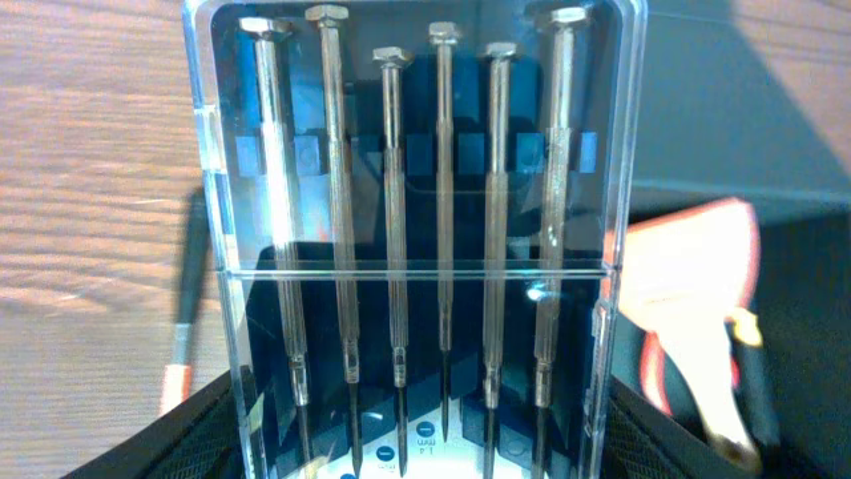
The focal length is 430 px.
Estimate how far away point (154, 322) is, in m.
0.269
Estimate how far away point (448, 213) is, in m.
0.082
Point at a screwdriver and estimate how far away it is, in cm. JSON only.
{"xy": [500, 52], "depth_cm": 7.6}
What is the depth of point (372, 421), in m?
0.094
